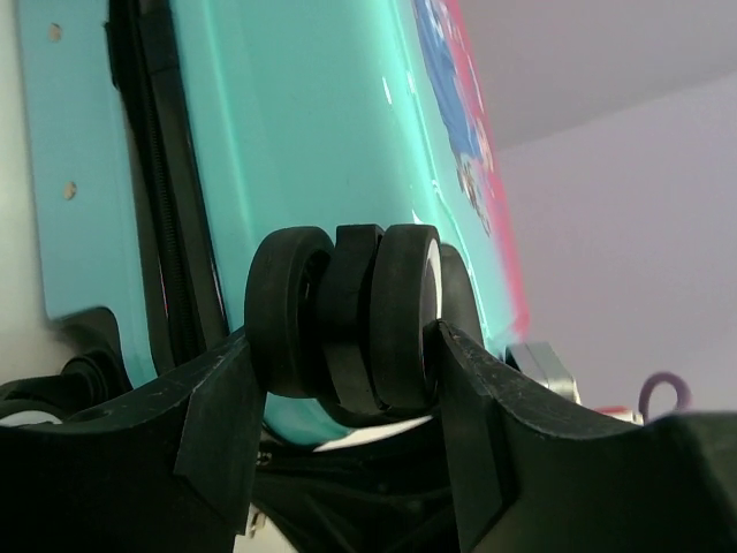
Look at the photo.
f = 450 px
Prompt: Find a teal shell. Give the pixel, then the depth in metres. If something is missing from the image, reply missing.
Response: 299,115, 0.19 metres

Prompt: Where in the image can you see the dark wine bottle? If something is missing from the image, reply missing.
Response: missing

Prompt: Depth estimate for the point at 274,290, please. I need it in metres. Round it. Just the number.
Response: 0.12

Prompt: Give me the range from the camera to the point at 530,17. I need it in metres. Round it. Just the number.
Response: 0.63

